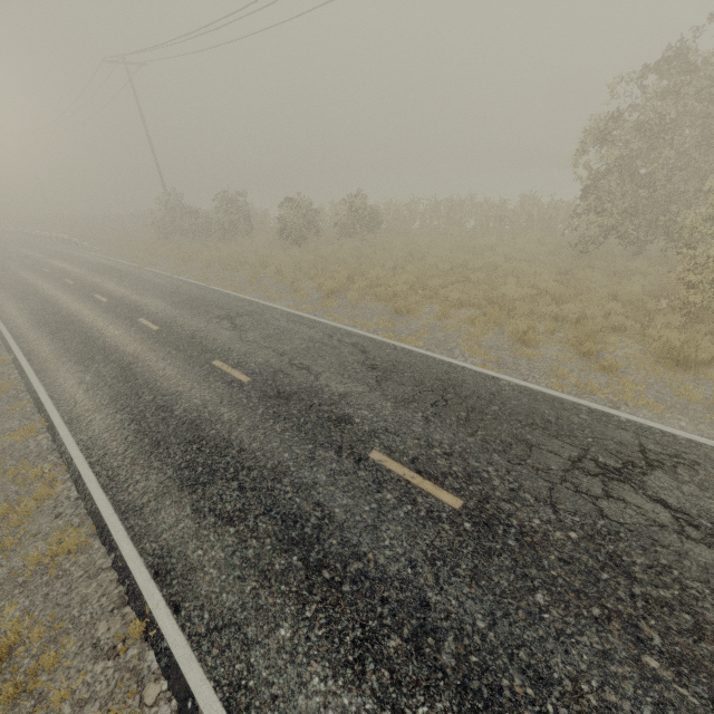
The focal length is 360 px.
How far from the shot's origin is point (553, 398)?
23.7 feet

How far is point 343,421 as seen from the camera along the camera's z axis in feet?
23.7

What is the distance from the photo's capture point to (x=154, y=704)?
12.9 ft

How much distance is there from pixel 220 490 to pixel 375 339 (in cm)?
579

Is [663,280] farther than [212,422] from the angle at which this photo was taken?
Yes

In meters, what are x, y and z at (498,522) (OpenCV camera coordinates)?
(1.97, 2.31, 4.99)

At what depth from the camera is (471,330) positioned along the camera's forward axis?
10.5m

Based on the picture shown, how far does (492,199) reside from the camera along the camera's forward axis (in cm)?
3191

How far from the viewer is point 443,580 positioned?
444cm

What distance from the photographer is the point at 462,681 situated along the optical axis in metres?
3.62

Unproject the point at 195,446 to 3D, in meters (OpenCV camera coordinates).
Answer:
(-3.22, 1.79, 7.12)

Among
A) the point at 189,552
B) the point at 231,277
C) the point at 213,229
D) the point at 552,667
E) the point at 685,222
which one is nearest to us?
the point at 552,667

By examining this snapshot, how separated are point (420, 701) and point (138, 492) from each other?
540 cm

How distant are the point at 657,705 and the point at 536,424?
12.7 ft

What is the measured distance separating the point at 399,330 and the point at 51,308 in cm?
1620

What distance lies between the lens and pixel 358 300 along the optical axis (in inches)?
531

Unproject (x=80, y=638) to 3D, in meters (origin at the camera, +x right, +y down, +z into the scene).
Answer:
(-3.56, 3.63, 4.60)

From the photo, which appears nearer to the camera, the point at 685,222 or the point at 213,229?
the point at 685,222

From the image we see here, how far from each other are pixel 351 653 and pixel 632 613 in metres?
3.11

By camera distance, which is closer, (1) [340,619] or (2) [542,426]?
(1) [340,619]

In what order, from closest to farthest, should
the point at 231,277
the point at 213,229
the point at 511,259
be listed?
the point at 511,259, the point at 231,277, the point at 213,229

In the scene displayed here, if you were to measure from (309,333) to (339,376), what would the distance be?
2887 millimetres

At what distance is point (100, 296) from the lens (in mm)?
16938
